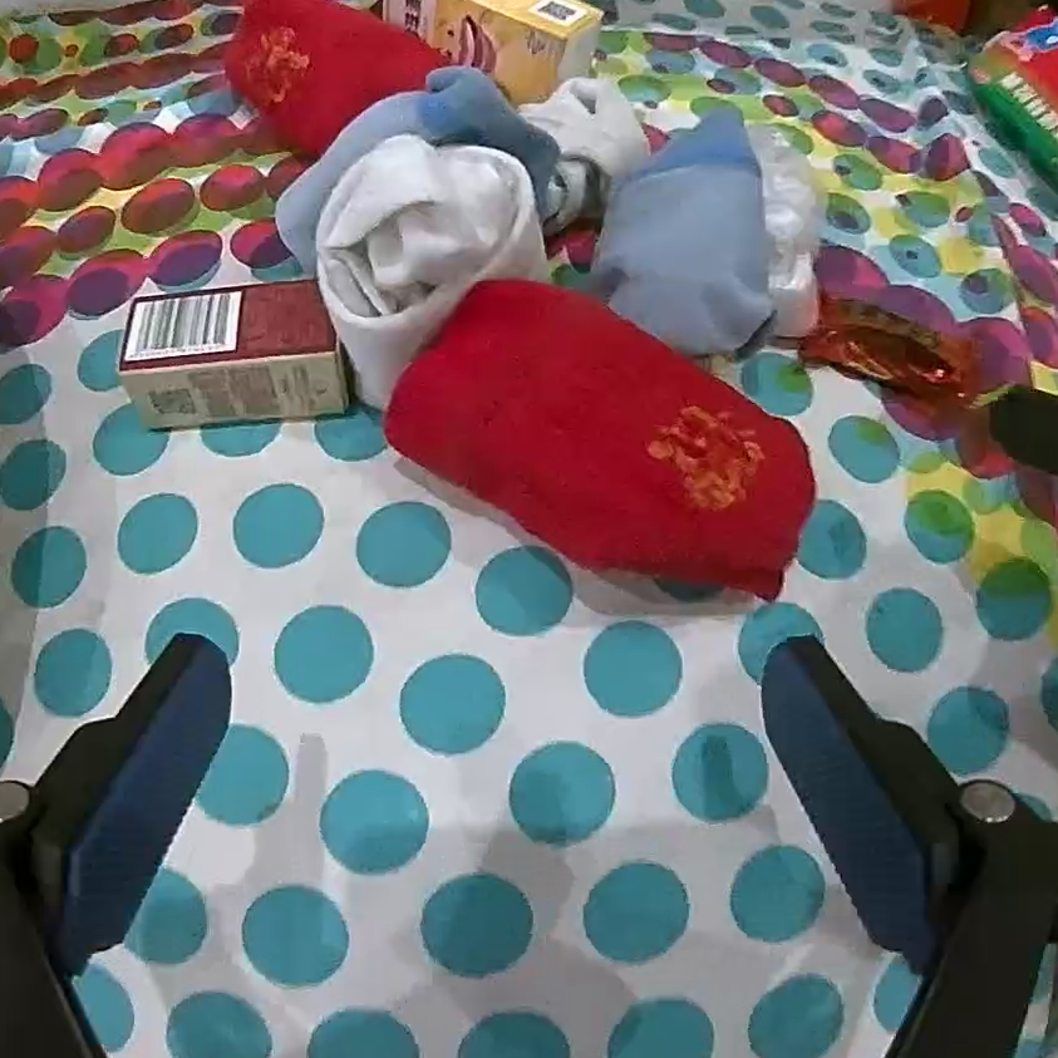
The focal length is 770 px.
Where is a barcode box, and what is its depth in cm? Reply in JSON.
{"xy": [231, 357], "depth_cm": 19.1}
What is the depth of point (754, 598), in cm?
19.0
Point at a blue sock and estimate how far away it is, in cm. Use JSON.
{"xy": [695, 237], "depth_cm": 19.7}
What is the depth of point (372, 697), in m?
0.174
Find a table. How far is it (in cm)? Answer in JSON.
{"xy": [457, 815], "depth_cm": 15.9}
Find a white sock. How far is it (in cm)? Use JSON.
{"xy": [419, 237], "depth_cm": 16.1}
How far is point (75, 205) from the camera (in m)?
0.268
